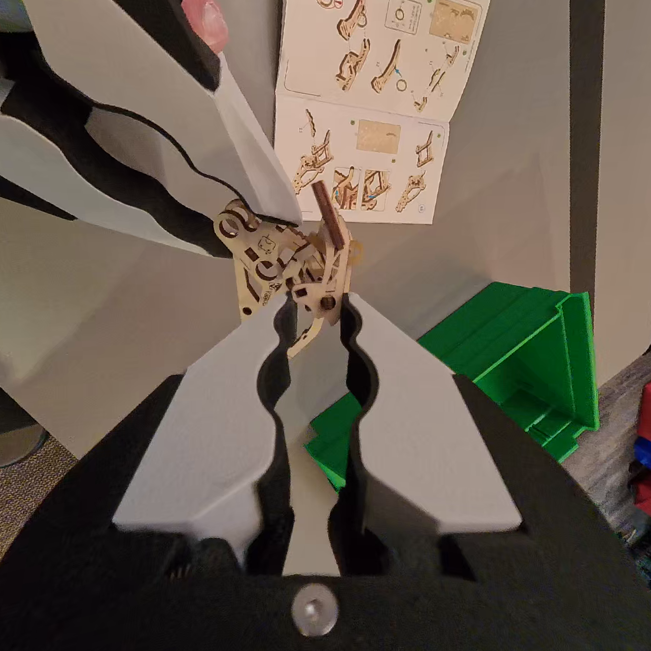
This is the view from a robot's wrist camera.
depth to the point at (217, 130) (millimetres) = 115
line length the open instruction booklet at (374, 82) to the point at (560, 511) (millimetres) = 328
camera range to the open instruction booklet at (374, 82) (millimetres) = 310
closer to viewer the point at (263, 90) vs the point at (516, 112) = point at (263, 90)
